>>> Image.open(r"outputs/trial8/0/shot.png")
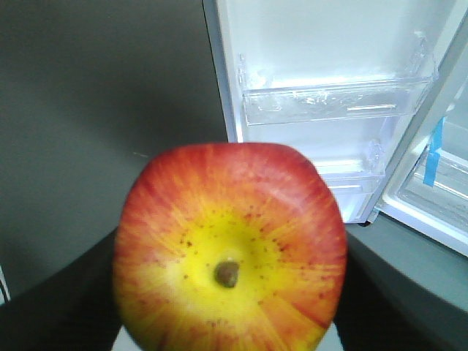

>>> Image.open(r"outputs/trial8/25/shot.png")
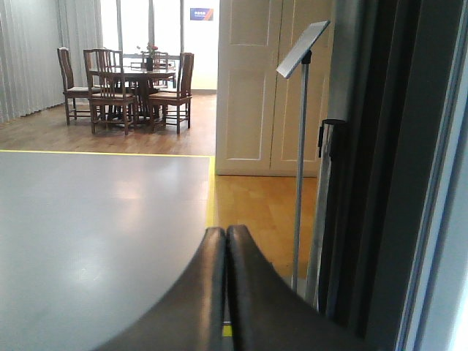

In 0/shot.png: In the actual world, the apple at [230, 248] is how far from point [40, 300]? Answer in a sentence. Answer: They're about 1.8 inches apart.
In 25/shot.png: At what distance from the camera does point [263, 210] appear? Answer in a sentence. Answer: That's 92.9 inches.
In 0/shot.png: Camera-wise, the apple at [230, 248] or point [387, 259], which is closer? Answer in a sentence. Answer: The nearer one is the apple at [230, 248].
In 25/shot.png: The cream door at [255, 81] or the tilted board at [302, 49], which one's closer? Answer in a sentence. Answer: That's the tilted board.
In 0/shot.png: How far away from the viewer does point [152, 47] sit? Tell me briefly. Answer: 67.8 inches.
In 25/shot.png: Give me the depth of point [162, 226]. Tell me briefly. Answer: Roughly 85.0 inches from the viewpoint.
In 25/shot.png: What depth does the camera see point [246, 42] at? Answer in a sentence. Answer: I'd estimate 102.5 inches.
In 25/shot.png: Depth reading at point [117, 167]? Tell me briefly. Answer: Maybe 122.5 inches.
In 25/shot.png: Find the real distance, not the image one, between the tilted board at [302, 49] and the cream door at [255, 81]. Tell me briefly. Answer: Roughly 60.9 inches.
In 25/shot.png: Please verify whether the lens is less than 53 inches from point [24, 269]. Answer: No
